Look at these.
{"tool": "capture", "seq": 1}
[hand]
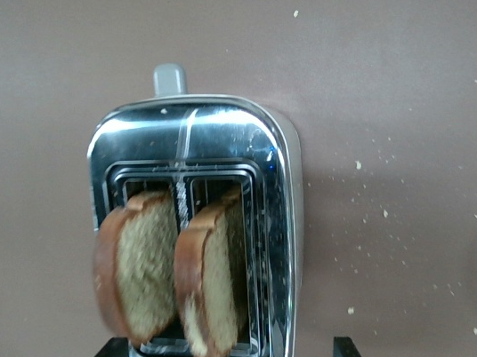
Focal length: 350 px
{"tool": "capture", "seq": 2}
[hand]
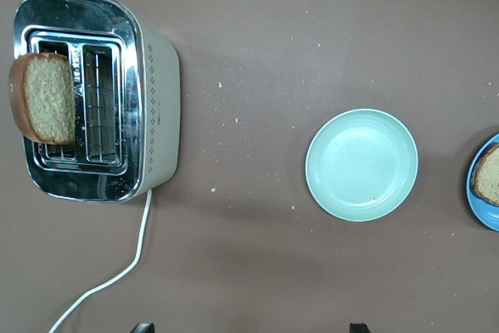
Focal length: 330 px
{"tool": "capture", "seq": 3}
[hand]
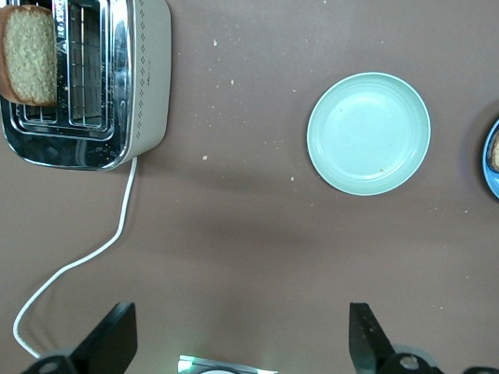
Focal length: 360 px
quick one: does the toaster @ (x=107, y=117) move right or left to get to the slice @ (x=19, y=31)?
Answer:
left
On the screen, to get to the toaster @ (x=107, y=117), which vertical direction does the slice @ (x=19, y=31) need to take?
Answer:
down
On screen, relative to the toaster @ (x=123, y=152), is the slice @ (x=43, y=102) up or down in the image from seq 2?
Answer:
up
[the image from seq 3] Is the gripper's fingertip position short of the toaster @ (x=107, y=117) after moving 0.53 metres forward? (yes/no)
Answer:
no
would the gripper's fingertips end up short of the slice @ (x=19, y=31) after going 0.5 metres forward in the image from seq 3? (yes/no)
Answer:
no
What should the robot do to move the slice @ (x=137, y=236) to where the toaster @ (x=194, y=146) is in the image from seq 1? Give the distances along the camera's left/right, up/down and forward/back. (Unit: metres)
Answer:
right: 0.04 metres / up: 0.06 metres / back: 0.01 metres
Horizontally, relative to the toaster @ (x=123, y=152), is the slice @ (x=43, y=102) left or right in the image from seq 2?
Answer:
left
